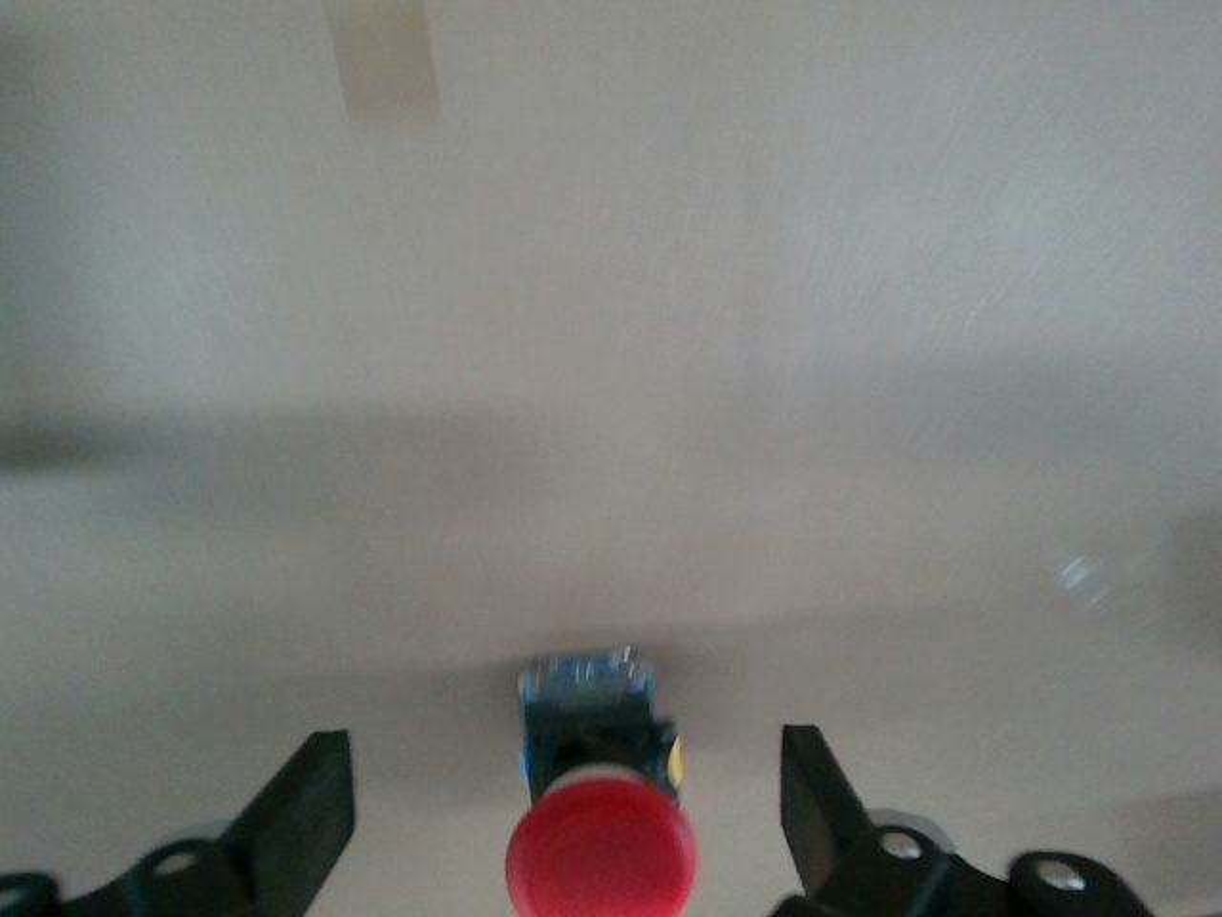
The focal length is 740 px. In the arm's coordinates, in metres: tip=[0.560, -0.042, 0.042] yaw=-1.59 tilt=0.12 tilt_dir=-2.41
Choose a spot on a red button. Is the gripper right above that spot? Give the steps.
Red button: pixel (602, 860)
Spot straight below the gripper: (570, 746)
Gap right in the image ~ 0.005 m
Gap up in the image ~ -0.011 m
Image right, in the arm's axes = (cos(yaw), sin(yaw)) = (cos(-1.59), sin(-1.59)) = (-0.019, -1.000)
Image up, in the arm's axes = (-sin(yaw), cos(yaw)) = (1.000, -0.019)
Move = gap right * image right + gap up * image up = 0.005 * (-0.019, -1.000) + (-0.011) * (1.000, -0.019) = (-0.011, -0.005) m
New position = tip + move = (0.560, -0.042) + (-0.011, -0.005) = (0.549, -0.047) m
Distance to move = sqrt((-0.011)**2 + (-0.005)**2) = 0.012 m
Lined up (within 0.02 m)? 0.012 < 0.02, so yes
